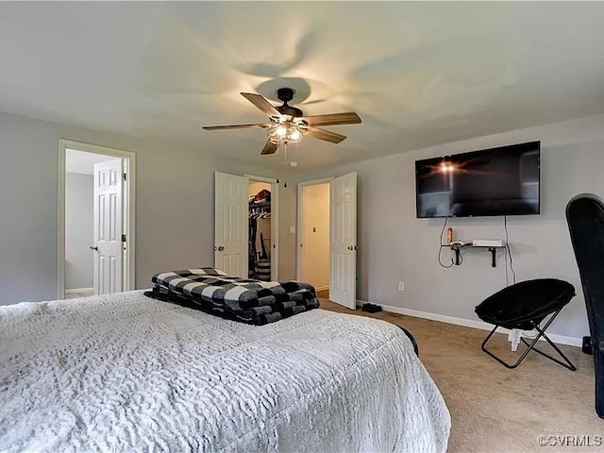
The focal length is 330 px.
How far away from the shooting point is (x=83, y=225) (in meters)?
6.10

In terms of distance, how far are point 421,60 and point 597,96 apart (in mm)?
1773

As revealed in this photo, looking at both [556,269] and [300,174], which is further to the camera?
[300,174]

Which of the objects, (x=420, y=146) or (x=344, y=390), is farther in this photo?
(x=420, y=146)

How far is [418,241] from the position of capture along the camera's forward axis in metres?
4.46

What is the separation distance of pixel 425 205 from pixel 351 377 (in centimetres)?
350

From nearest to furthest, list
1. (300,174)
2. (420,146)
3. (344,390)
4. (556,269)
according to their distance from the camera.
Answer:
(344,390) → (556,269) → (420,146) → (300,174)

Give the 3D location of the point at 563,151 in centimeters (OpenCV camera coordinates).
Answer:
(268, -77, 341)

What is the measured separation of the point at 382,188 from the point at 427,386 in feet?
12.2

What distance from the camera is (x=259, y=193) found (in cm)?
638

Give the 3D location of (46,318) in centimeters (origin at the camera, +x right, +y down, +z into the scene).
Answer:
(-116, 42, 152)

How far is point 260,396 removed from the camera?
84 cm

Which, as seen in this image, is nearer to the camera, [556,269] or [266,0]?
[266,0]

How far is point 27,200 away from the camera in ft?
10.4

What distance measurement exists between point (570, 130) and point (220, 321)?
3.86m

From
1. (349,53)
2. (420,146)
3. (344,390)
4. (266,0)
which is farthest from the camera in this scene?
(420,146)

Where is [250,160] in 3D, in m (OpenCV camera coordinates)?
(-0.78, -1.00, 5.06)

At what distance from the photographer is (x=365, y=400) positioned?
108 cm

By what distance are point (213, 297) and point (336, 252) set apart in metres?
3.82

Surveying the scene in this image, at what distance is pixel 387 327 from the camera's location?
142cm

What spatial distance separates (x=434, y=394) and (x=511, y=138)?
335cm

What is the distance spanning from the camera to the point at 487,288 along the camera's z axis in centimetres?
388

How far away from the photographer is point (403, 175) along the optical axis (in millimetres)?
4605
